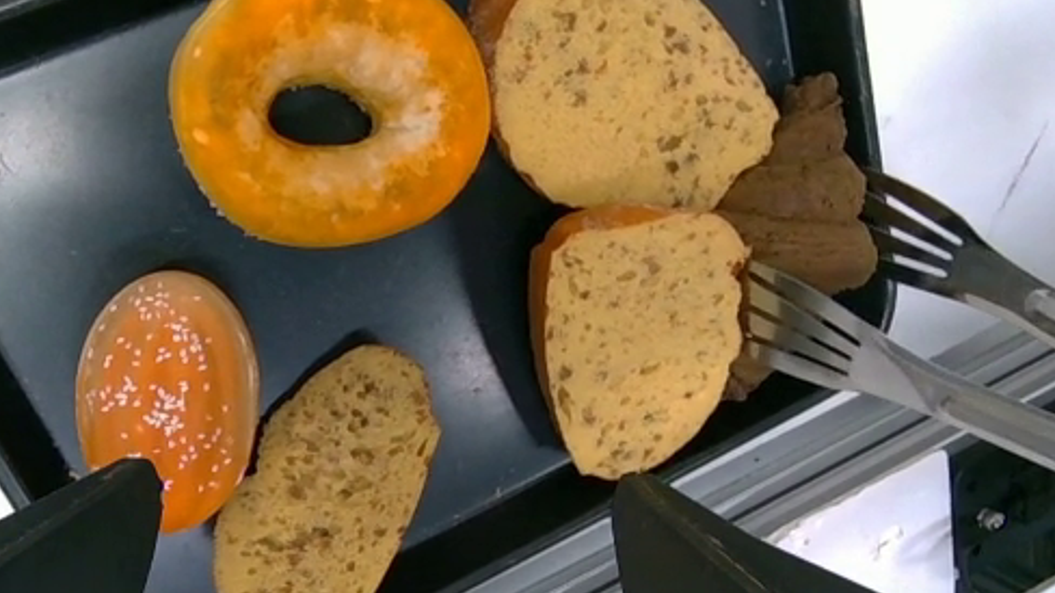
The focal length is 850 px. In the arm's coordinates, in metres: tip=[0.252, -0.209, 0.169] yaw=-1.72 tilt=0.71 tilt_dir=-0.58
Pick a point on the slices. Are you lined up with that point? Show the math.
Slices: at (325, 496)
Where the gripper would land if it went straight down: (255, 339)
Gap right in the picture ≈ 0.021 m
Gap up in the picture ≈ -0.055 m
Picture right, in the arm's axes = (cos(yaw), sin(yaw)) = (cos(-1.72), sin(-1.72)) = (-0.149, -0.989)
Picture up, in the arm's axes = (-sin(yaw), cos(yaw)) = (0.989, -0.149)
Move = gap right × picture right + gap up × picture up = 0.021 × (-0.149, -0.989) + (-0.055) × (0.989, -0.149) = (-0.058, -0.013) m
New position = tip + move = (0.252, -0.209) + (-0.058, -0.013) = (0.194, -0.222) m
Length of the move = √((-0.058)² + (-0.013)²) = 0.059 m
Lined up (within 0.02 m)? 0.059 ≥ 0.02, so no
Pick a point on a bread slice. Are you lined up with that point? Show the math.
Bread slice: at (636, 332)
Where the gripper would land if it went straight down: (255, 339)
Gap right in the picture ≈ 0.131 m
Gap up in the picture ≈ -0.002 m
Picture right, in the arm's axes = (cos(yaw), sin(yaw)) = (cos(-1.72), sin(-1.72)) = (-0.149, -0.989)
Picture up, in the arm's axes = (-sin(yaw), cos(yaw)) = (0.989, -0.149)
Move = gap right × picture right + gap up × picture up = 0.131 × (-0.149, -0.989) + (-0.002) × (0.989, -0.149) = (-0.021, -0.129) m
New position = tip + move = (0.252, -0.209) + (-0.021, -0.129) = (0.231, -0.338) m
Length of the move = √((-0.021)² + (-0.129)²) = 0.131 m
Lined up (within 0.02 m)? 0.131 ≥ 0.02, so no
